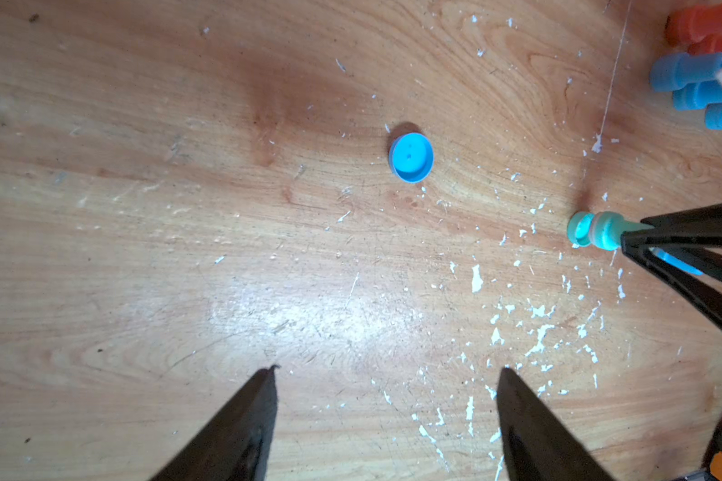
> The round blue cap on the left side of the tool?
Nope
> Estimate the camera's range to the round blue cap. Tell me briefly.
Roughly 181 mm from the viewpoint.
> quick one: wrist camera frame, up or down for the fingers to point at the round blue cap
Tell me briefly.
Head up to aim at the round blue cap.
